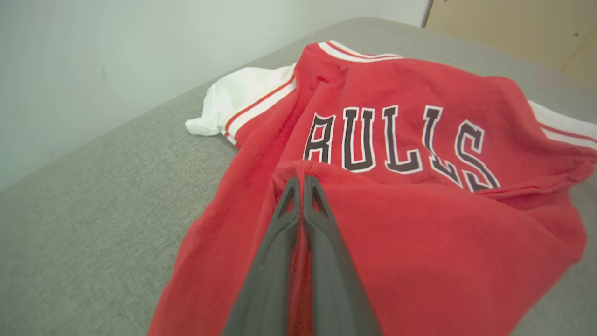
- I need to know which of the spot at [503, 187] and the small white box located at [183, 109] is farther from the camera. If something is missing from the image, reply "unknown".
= unknown
